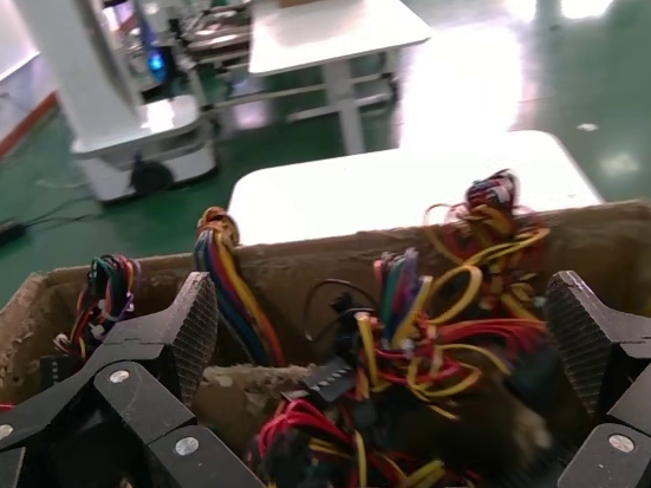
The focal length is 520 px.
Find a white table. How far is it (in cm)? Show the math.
Pixel: (408, 187)
Endpoints: (230, 206), (577, 165)
Apparent span = sqrt((577 - 230)^2 + (206 - 165)^2) = 349 px
Actual span ≈ 58.7 cm
Depth = focal length * actual span / apparent span = 520 * 58.7 / 349 = 87.5 cm
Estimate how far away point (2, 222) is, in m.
2.59
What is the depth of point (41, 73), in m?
3.94
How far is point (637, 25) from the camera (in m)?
3.20
